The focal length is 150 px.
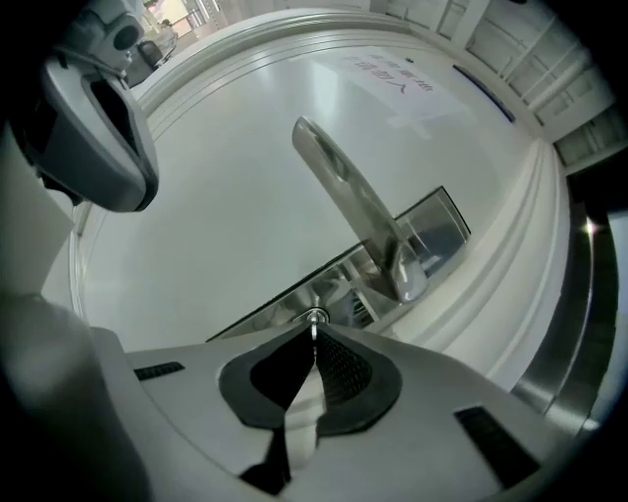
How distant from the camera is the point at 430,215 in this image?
0.429ft

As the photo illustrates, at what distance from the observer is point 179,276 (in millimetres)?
145

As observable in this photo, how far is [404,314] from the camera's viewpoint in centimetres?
12.3

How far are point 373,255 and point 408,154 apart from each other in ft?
0.52

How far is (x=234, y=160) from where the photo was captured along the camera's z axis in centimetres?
15.5

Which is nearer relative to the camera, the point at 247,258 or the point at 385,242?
the point at 385,242

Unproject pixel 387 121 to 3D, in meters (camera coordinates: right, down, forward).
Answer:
(0.097, -0.175, 0.150)

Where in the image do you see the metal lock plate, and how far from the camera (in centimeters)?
(438,227), 12.8 centimeters

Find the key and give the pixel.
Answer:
(314, 322)

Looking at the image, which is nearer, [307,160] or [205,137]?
[307,160]

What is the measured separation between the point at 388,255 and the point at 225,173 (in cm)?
19.6

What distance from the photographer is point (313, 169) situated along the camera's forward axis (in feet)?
0.27

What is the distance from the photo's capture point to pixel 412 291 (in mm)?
71

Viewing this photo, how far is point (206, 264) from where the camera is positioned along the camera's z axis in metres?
0.14

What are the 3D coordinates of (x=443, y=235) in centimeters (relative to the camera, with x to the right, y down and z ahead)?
(13.4, -1.6, 12.7)

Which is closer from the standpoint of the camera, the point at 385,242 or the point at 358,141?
the point at 385,242

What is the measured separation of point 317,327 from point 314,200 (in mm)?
116

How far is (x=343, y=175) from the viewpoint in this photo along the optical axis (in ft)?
0.24

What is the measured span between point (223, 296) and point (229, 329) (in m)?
0.04
